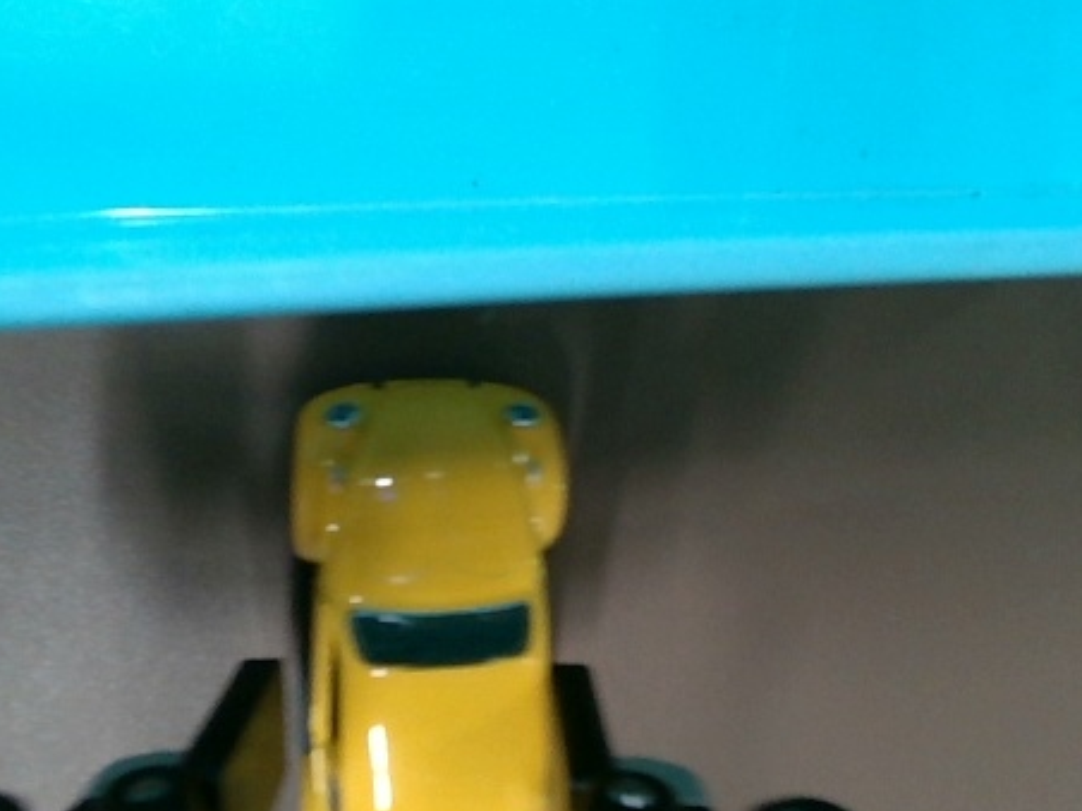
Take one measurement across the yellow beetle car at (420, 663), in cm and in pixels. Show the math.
Actual size ≈ 3.6 cm
Opposite edges: (310, 664), (550, 662)
Size in pixels = √((550 - 310)² + (664 - 662)²) = 240 px
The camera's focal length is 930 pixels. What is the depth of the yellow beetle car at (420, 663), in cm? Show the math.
Depth = focal length × actual size / size in pixels = 930 × 3.6 / 240 = 13.9 cm
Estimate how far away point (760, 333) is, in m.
0.183
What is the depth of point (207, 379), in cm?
16.5
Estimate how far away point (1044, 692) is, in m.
0.207
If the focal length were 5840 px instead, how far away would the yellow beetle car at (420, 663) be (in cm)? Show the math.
Depth = focal length × actual size / size in pixels = 5840 × 3.6 / 240 = 87.6 cm
